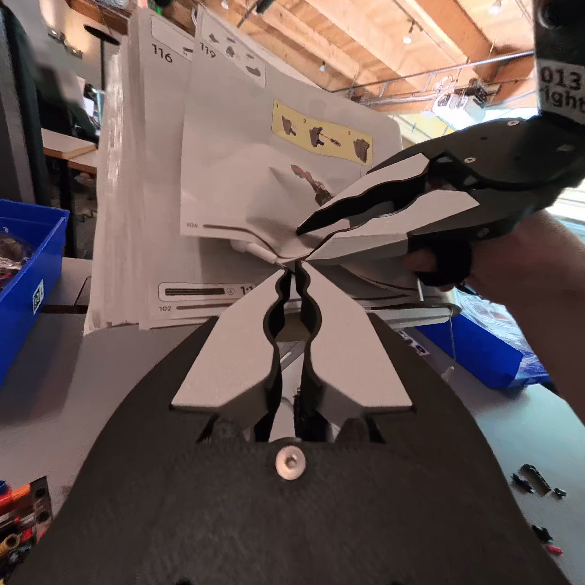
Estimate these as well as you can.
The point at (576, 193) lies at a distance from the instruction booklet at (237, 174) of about 279.0 inches.
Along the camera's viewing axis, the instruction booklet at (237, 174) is 6.5 inches out.
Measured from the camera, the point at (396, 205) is 7.2 inches away.
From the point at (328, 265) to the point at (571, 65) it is 5.9 inches.
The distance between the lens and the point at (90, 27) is 134.4 inches.
